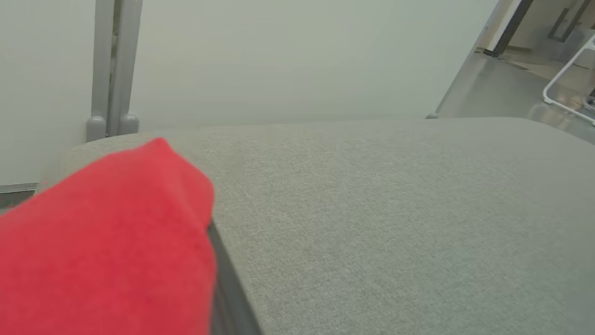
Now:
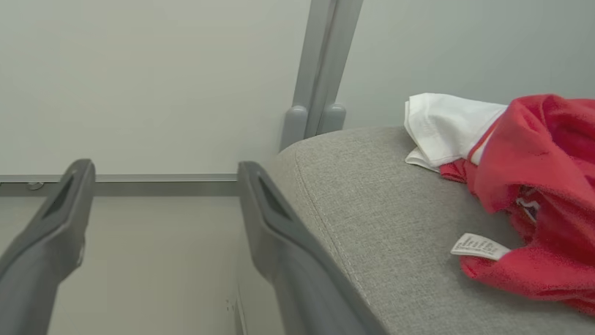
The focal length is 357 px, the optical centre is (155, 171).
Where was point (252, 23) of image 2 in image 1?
[44, 37]
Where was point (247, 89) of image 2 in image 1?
[47, 98]
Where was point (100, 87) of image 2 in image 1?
out of view
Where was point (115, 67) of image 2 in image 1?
out of view
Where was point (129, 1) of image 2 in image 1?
out of view
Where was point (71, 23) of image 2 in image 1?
out of view
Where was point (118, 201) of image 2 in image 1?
out of view
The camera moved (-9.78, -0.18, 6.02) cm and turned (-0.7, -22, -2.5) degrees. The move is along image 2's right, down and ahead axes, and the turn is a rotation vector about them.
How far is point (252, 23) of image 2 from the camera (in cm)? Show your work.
Match in image 1: (44, 37)
Lens distortion: small
Corrected for the turn = (44, 37) rotated by (0.7, 22, 2.5) degrees = (190, 36)
Parallax in x = 190 − 252 = -62 px
Pixels from centre = 190 − 155 = 35 px
Depth = (focal length × move right − pixels from centre × move ahead) ÷ parallax = (357 × (-9.78) − 35 × 6.02) ÷ (-62) = (-3491.46 − 210.7) ÷ (-62) = -3702.16 ÷ (-62) = 59.7 cm
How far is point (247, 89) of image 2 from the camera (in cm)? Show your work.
Match in image 1: (47, 98)
Lens distortion: small
Corrected for the turn = (47, 98) rotated by (0.7, 22, 2.5) degrees = (190, 95)
Parallax in x = 190 − 247 = -57 px
Pixels from centre = 190 − 155 = 35 px
Depth = (focal length × move right − pixels from centre × move ahead) ÷ parallax = (357 × (-9.78) − 35 × 6.02) ÷ (-57) = (-3491.46 − 210.7) ÷ (-57) = -3702.16 ÷ (-57) = 65.0 cm
